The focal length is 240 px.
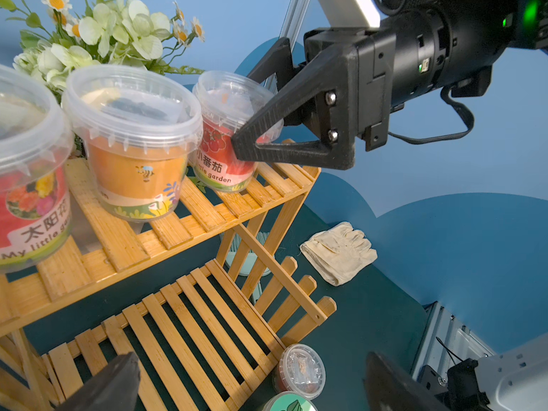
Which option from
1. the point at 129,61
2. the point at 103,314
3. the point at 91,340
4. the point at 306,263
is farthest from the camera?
the point at 306,263

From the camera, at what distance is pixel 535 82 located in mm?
463

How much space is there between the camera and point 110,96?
0.402 ft

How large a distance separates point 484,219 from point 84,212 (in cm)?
69.4

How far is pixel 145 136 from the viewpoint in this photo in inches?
4.34

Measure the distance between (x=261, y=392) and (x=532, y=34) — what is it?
1.420ft

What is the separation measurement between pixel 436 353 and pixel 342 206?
380mm

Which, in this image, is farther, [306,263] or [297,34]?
[297,34]

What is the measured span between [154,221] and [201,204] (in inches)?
1.53

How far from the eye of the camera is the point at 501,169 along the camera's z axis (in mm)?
517

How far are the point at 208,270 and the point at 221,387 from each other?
17.7 cm

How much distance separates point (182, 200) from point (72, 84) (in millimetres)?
90

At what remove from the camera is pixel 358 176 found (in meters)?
0.67

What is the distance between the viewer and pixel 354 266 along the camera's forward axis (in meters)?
0.60

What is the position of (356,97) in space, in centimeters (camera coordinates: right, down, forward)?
(4.8, -5.9, 15.3)

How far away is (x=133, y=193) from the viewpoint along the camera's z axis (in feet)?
0.43

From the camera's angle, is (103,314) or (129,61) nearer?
(129,61)

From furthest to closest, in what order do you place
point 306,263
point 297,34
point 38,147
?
point 297,34 → point 306,263 → point 38,147

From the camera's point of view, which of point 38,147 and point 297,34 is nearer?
point 38,147

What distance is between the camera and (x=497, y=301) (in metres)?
0.58

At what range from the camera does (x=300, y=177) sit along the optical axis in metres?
0.26

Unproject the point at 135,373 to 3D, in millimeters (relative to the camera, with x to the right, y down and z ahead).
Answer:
(-53, 60, 82)

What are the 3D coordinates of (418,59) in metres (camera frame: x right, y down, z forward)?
(0.087, -0.082, 0.162)
